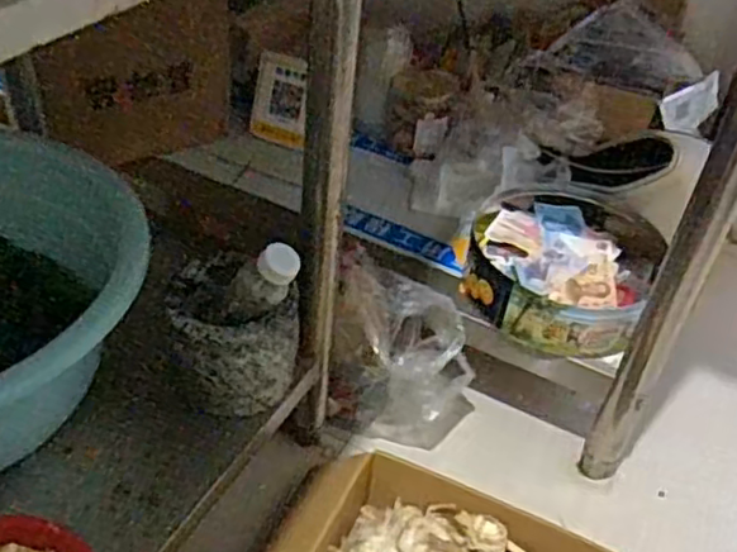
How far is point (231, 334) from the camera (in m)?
0.779
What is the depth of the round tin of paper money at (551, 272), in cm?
104.0
